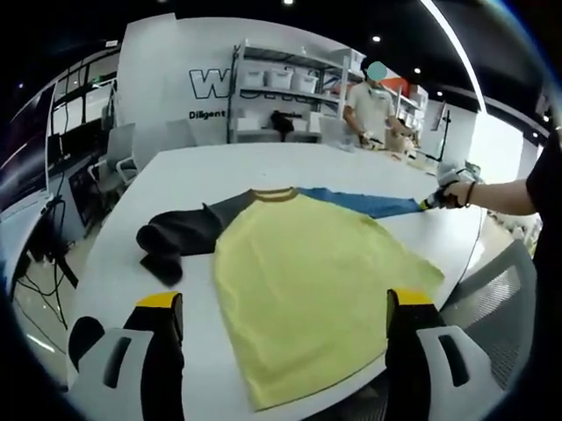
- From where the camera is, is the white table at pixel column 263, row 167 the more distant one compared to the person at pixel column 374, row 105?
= no
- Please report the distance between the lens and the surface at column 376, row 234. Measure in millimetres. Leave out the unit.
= 366
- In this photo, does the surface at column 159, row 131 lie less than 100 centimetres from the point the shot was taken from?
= no
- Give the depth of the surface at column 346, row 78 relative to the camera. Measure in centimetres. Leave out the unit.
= 209.7
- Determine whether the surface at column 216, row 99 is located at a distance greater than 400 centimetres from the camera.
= no
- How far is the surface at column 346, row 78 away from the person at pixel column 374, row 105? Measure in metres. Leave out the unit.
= 1.206
